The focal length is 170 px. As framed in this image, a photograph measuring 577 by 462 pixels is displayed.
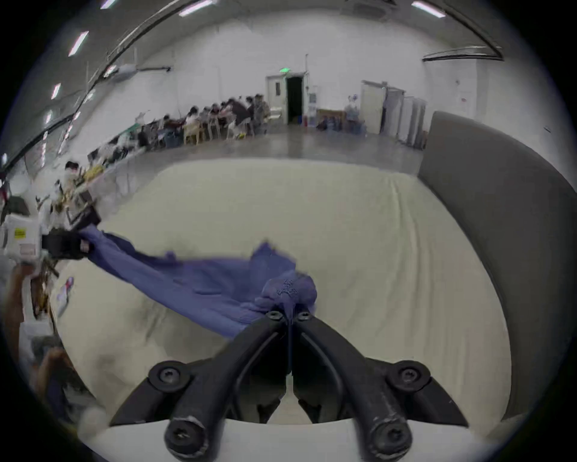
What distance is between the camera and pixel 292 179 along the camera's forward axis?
2.718 ft

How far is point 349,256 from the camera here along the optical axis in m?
0.450

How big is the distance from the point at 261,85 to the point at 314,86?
1951mm

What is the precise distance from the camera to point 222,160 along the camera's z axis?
3.655ft

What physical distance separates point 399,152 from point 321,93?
3469mm

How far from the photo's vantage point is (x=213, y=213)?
2.011 feet

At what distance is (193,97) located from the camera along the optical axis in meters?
5.134

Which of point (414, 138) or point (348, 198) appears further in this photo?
point (414, 138)

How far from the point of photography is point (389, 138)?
509.0cm

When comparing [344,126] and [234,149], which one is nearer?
[234,149]

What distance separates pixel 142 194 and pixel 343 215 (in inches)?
45.47

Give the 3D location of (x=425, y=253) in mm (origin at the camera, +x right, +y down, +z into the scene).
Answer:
(454, 75, 442)

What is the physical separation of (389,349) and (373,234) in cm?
35.6

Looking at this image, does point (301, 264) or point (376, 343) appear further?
point (301, 264)

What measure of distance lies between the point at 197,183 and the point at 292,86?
6500mm

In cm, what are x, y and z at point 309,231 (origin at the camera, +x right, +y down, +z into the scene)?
(6.7, 0.2, 53.2)

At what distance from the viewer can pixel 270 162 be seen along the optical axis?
3.342 ft

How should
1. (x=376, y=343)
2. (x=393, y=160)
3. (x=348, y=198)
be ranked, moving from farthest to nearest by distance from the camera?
(x=393, y=160) → (x=348, y=198) → (x=376, y=343)

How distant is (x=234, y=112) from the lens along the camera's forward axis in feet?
11.806

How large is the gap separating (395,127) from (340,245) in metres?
7.283

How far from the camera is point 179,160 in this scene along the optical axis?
301.4 cm

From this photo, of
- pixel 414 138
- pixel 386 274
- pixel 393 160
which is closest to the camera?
pixel 386 274

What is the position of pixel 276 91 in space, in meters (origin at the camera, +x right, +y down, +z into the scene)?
(-0.465, -5.192, 4.979)
